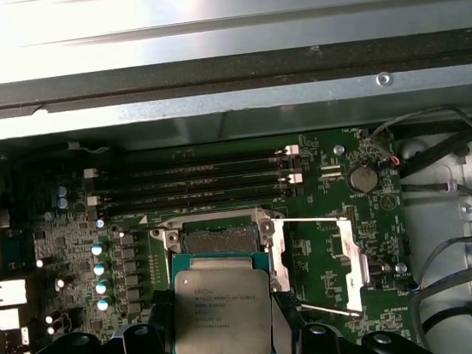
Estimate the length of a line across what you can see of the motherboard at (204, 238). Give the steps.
True span ≈ 28.9 cm
Opposite edges: (30, 244), (404, 233)
Span in the image = √((404 - 30)² + (244 - 233)²) = 374 px
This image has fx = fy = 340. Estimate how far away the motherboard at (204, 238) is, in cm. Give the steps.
Distance = focal length · true span / span in the image = 340 · 28.9 / 374 = 26.3 cm
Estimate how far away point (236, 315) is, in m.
0.148
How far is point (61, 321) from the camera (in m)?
0.250
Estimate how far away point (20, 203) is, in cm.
26.1
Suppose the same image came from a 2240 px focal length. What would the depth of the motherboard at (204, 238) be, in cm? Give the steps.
Distance = focal length · true span / span in the image = 2240 · 28.9 / 374 = 173.1 cm
